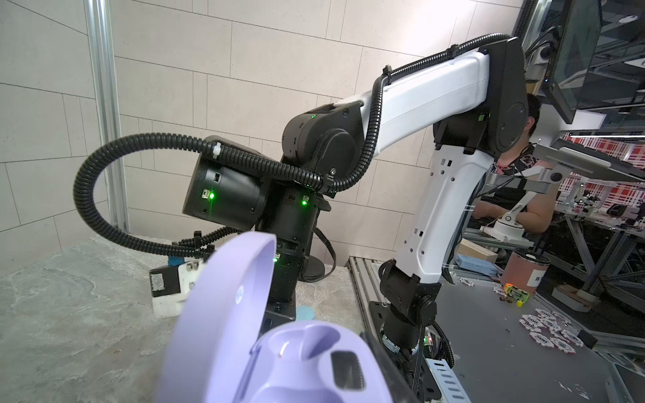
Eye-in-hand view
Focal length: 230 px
- What's the as-the-crow-flies distance from the point at (411, 266) to the point at (113, 291) (inches)? Roughly is fine. Write numbers in words.
- Twenty-two inches
- From where this photo was taken, how far away is the point at (358, 121) (inches)? Roughly is fine. Write numbers in words.
- Eight inches
- Which has more distance from the camera: the point at (411, 266) or the point at (113, 291)?
- The point at (113, 291)
- I'm wondering how far the point at (196, 208) is from the point at (197, 22). (Unit: inches) Roughly is fine. Write numbers in words.
- Twenty-four inches
- What's the depth of the point at (515, 370) in this frame (inches)? Roughly is fine. Write numbers in words.
- Seventeen inches
